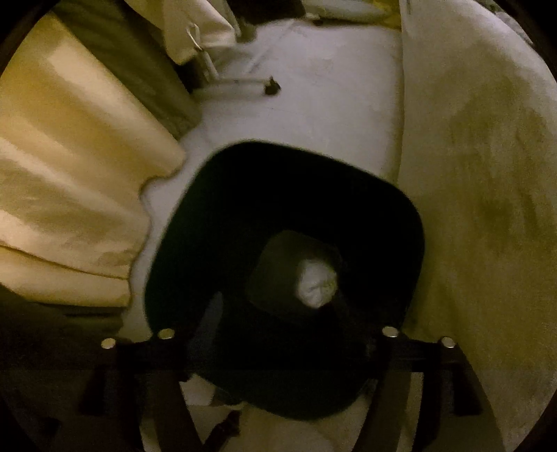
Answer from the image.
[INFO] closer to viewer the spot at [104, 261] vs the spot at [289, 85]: the spot at [104, 261]
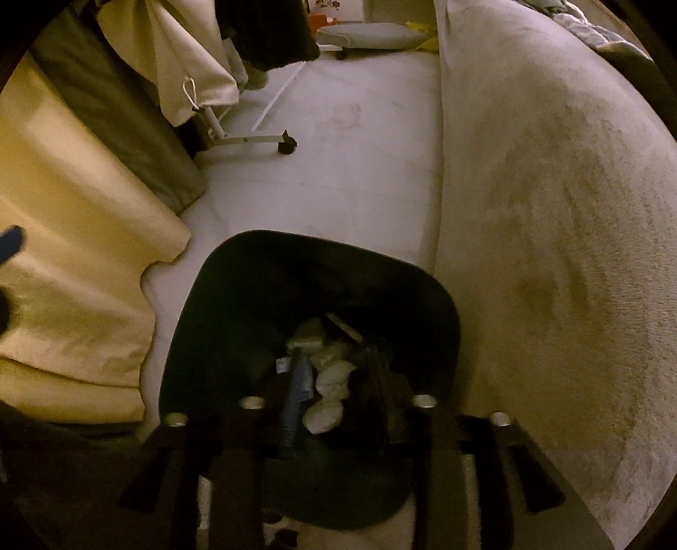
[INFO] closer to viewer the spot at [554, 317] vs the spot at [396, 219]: the spot at [554, 317]
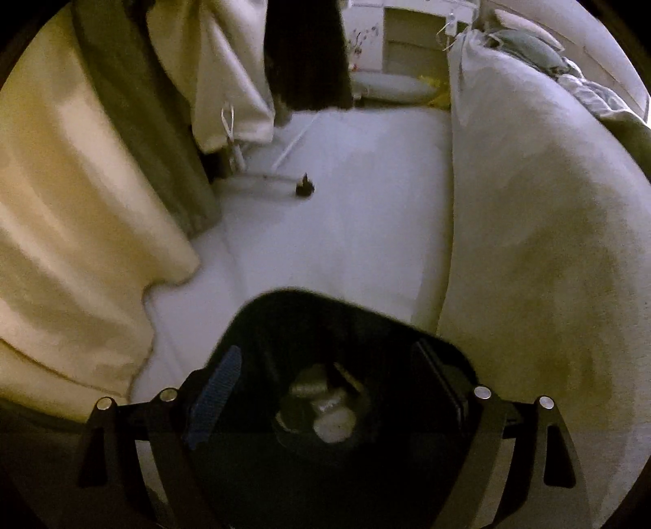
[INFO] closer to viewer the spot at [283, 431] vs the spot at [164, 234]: the spot at [283, 431]
